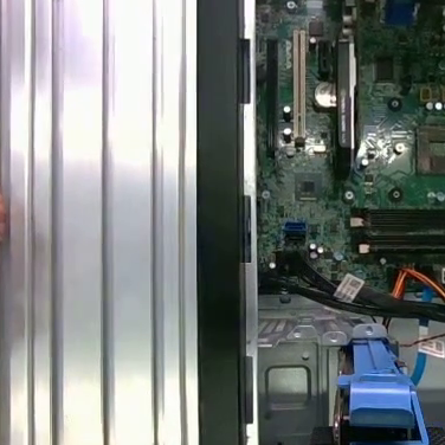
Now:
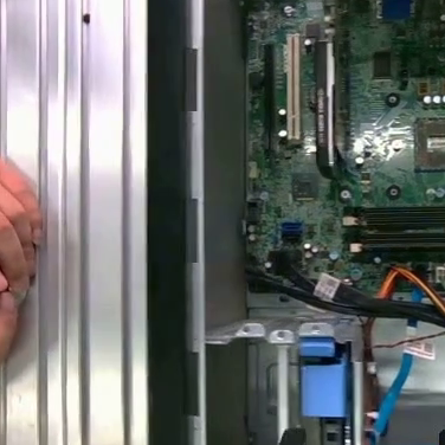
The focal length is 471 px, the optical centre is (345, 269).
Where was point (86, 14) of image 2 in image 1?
out of view
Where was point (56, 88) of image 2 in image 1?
[20, 69]
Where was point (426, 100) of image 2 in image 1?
[429, 106]
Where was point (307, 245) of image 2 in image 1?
[312, 246]
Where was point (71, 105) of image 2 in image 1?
[41, 90]
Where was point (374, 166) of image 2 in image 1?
[377, 168]
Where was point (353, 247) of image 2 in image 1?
[362, 248]
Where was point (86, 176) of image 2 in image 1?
[60, 167]
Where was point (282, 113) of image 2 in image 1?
[286, 110]
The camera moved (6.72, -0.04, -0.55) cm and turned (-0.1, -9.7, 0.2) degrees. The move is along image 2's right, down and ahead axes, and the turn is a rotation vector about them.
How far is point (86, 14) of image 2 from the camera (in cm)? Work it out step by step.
In image 1: out of view, so can't triangulate
Depth by eye: about 42.7 cm
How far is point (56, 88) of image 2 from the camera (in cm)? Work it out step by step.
In image 1: (20, 69)
Lens distortion: too large to triangulate
Depth by eye: about 42.4 cm
